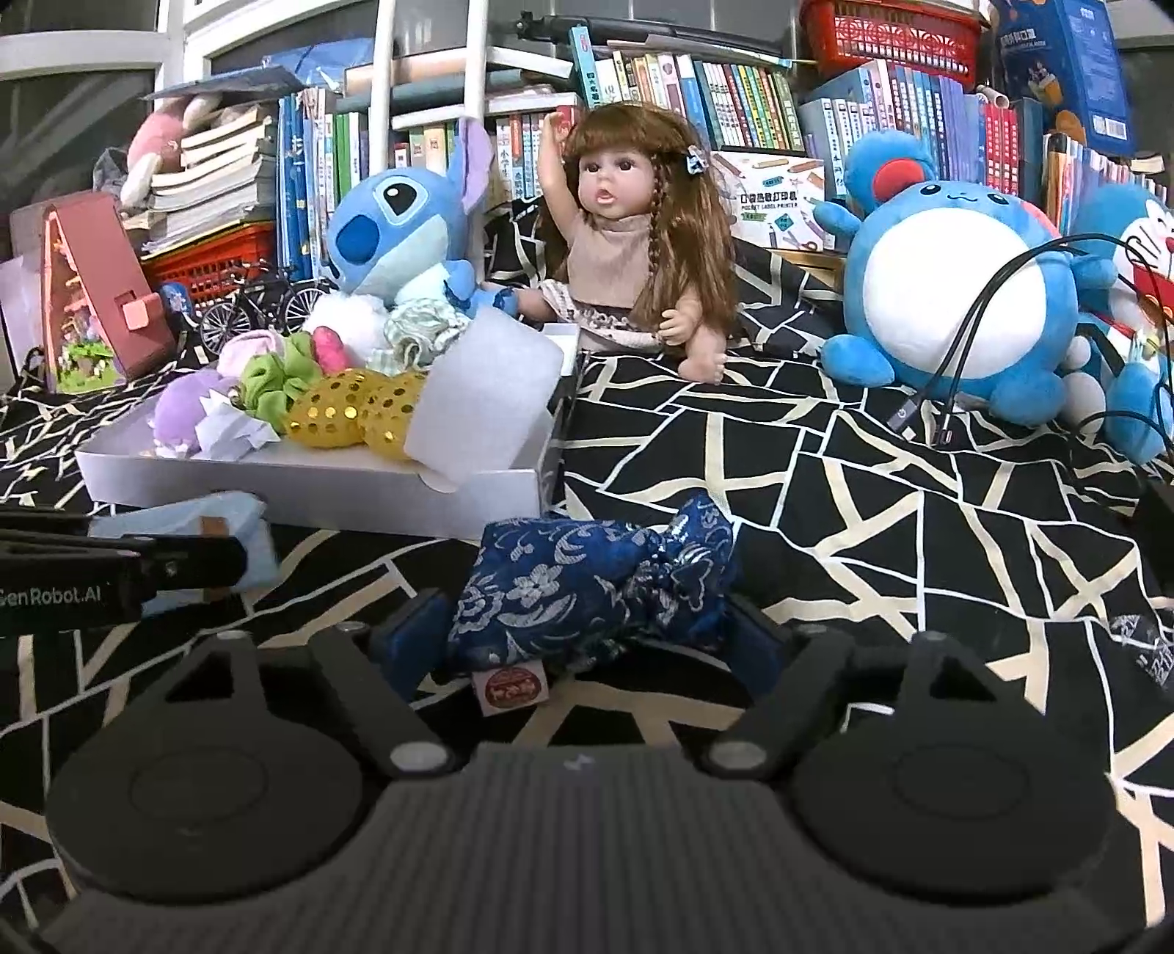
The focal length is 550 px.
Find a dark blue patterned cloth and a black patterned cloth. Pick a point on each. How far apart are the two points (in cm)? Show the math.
Dark blue patterned cloth: at (556, 588), depth ≈ 14.5 cm
Black patterned cloth: at (1000, 541), depth ≈ 20.9 cm
Difference in the image plane ≈ 21.3 cm
Depth difference = 20.9 - 14.5 = 6.4 cm
Total distance = √(difference in the image plane² + depth difference²) = √(21.3² + 6.4²) = 22.2 cm
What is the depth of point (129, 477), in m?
0.231
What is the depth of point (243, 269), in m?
0.528
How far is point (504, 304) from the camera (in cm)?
43.3
